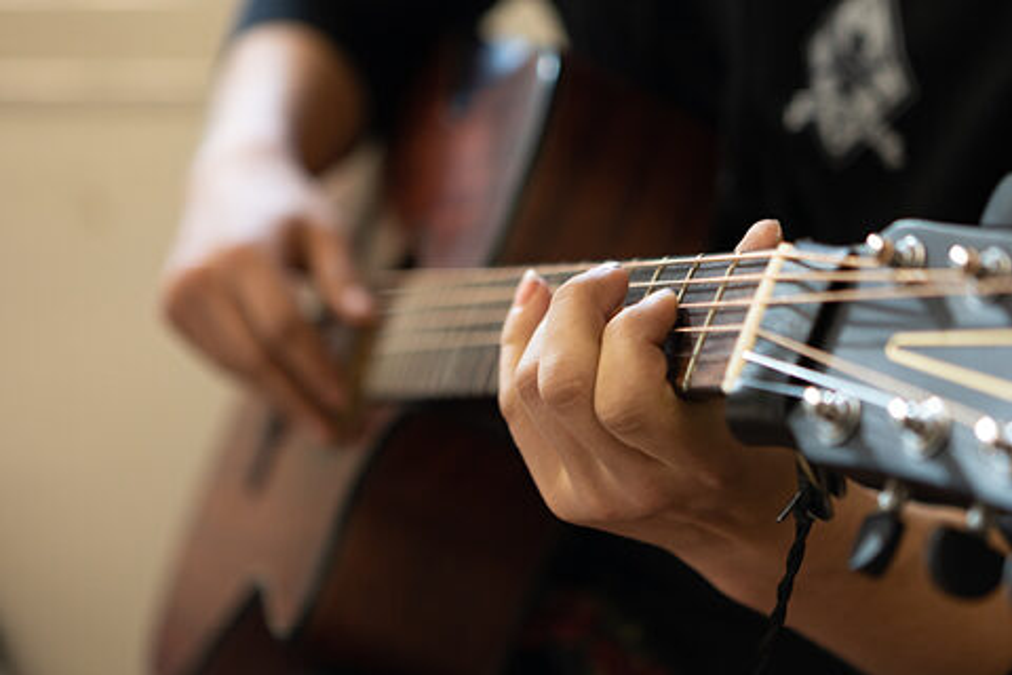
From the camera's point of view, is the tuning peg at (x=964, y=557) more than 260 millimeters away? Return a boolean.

true

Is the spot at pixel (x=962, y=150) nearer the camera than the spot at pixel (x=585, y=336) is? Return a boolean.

false

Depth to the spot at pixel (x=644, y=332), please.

Maybe 495 millimeters.

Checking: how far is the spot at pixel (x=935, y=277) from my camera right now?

It's about 449 millimeters away.

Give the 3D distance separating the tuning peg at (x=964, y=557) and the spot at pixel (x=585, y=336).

My estimate is 125 millimeters.

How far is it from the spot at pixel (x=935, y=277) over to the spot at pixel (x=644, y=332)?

The distance is about 89 millimeters.

